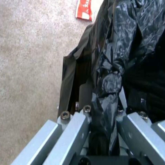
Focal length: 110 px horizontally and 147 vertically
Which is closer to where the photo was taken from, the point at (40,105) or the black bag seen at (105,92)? black bag seen at (105,92)
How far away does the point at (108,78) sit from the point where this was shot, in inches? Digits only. 4
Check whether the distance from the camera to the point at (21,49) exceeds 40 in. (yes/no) no
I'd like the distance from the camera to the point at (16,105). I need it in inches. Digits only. 14
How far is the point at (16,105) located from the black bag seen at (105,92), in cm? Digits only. 34
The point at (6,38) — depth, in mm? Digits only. 398
